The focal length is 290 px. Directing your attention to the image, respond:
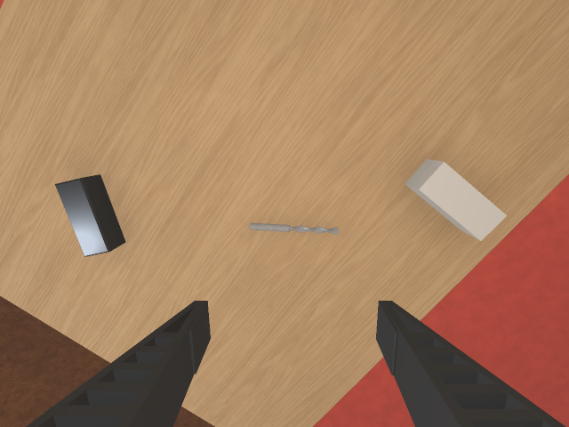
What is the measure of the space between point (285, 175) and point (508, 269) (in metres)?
1.42

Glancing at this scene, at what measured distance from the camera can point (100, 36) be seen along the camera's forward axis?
10.87 inches

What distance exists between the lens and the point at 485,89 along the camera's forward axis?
10.83 inches

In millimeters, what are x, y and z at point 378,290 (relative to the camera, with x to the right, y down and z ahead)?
(105, 86, 329)

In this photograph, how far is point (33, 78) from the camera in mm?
287

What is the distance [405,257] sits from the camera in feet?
1.04

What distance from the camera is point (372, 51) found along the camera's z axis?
0.888ft

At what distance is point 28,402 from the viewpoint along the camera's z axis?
18.58 inches

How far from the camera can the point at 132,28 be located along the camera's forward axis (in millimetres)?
273

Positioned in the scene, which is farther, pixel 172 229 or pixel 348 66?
pixel 172 229

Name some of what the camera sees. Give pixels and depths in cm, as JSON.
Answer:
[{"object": "block", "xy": [455, 198], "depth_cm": 26.6}]

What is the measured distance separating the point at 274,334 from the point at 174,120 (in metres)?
0.26

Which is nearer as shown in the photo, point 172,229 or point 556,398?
point 172,229

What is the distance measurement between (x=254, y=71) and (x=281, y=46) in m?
0.03

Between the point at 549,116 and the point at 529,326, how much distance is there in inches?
59.67

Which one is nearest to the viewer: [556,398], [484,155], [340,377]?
[484,155]

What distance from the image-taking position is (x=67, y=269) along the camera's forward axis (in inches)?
13.26

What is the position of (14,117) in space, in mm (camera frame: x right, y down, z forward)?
(-274, -97, 297)
